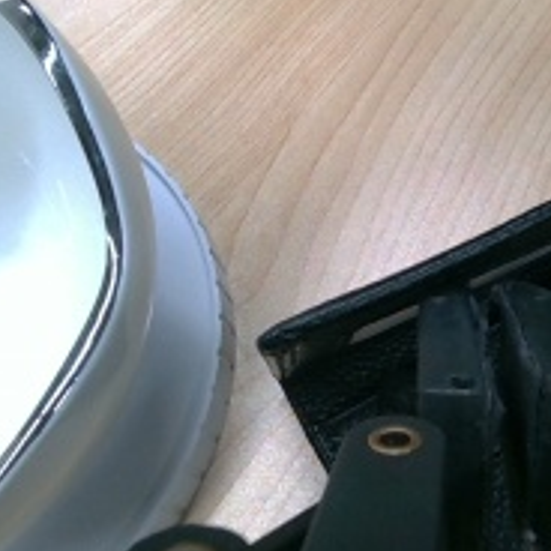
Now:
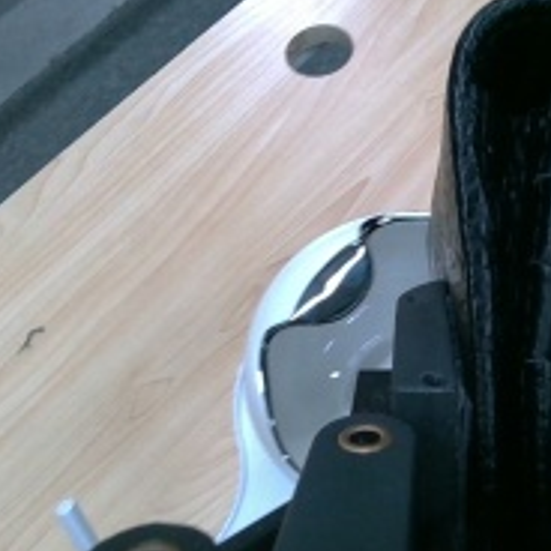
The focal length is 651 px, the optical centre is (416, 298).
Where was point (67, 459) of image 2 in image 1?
out of view
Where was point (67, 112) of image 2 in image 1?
out of view
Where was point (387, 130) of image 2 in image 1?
out of view
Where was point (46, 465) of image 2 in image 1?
out of view
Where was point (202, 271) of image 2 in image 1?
out of view
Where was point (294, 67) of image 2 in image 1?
out of view
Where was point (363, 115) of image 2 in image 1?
out of view
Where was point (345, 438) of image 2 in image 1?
on the gripper
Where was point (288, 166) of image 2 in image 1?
out of view
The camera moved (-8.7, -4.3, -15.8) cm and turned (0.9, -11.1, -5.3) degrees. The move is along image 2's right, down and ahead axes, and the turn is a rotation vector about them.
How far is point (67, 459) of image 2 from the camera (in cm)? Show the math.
Match in image 1: out of view, so can't triangulate
Depth by eye ≈ 35.3 cm
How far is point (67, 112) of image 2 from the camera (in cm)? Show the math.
Match in image 1: out of view, so can't triangulate
Depth by eye ≈ 119.2 cm
